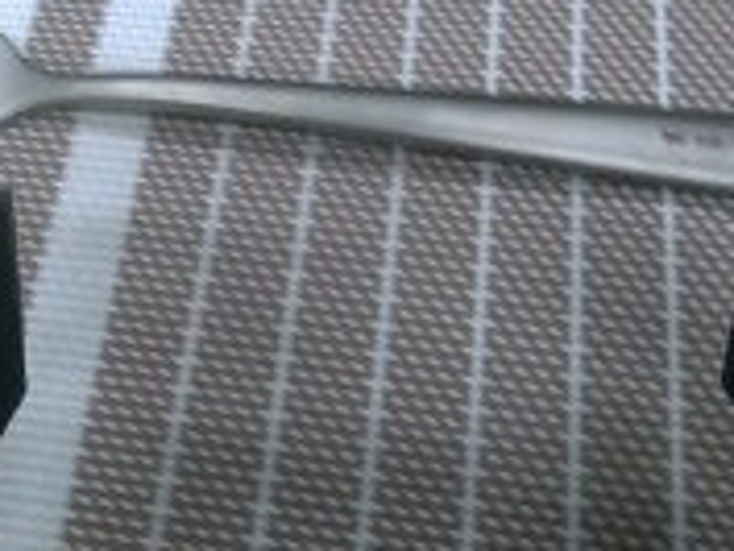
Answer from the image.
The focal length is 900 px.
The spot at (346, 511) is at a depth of 116 mm.
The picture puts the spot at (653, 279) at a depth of 127 mm.
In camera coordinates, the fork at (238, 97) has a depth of 128 mm.
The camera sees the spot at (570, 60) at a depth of 139 mm.
